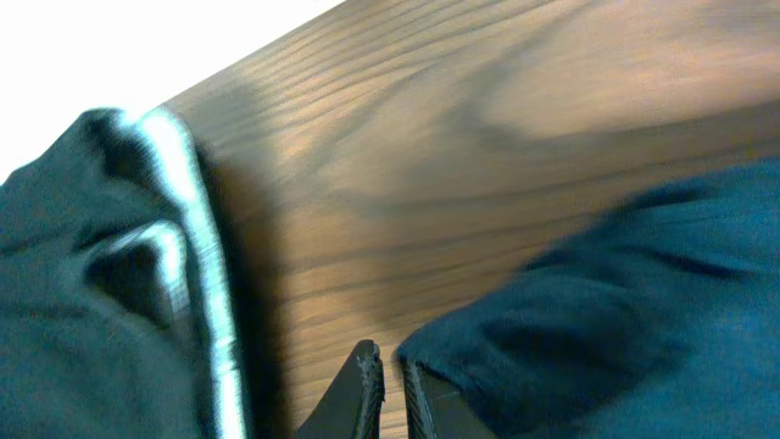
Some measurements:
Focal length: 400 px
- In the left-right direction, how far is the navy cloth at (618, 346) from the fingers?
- 79 millimetres to the right
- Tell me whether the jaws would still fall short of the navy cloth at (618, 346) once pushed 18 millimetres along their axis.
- yes
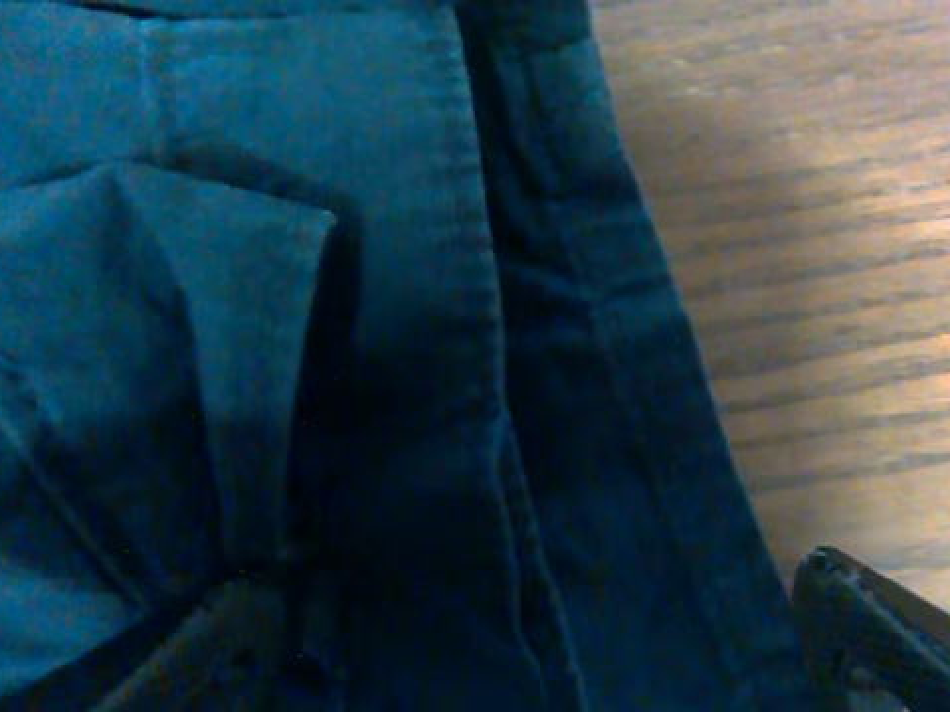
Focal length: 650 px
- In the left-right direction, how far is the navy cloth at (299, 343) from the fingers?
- 35 millimetres to the left
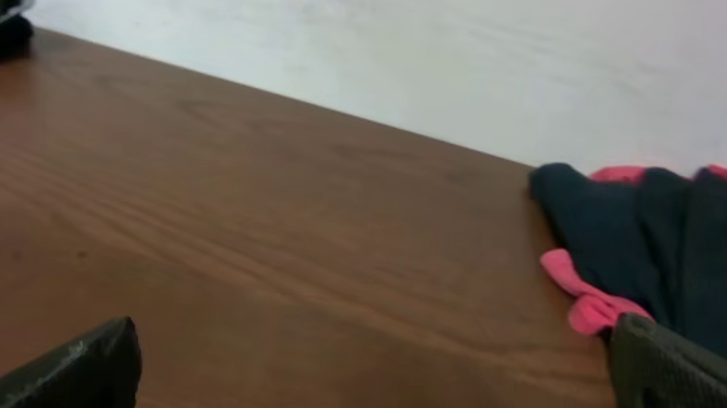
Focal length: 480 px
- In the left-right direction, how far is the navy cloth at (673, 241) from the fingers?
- 270 millimetres to the right
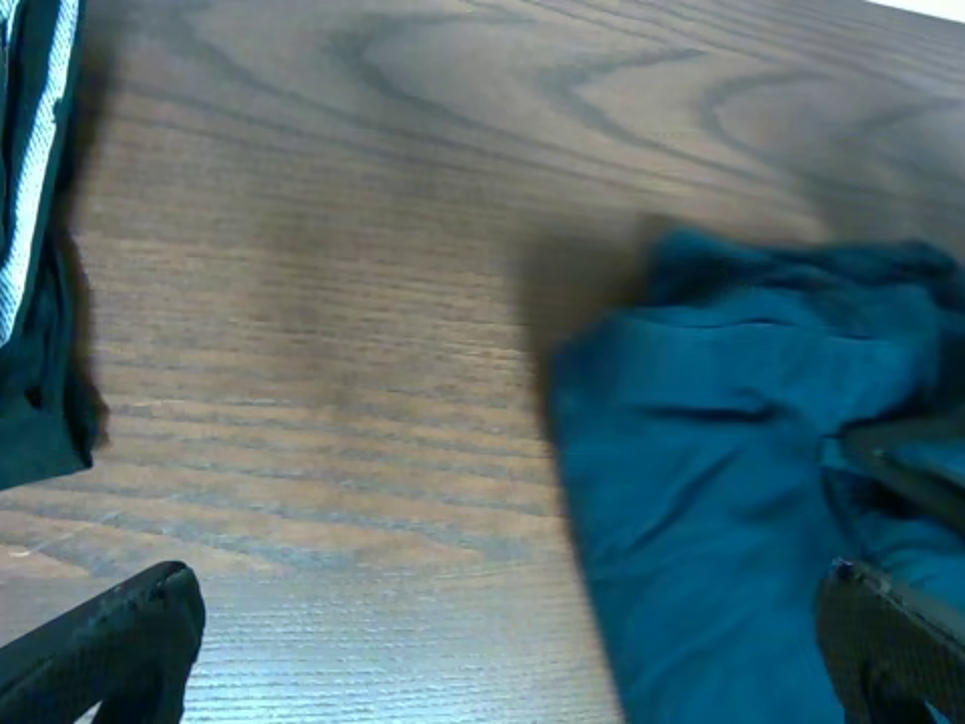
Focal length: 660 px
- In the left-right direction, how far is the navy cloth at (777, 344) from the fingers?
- 113 millimetres to the right
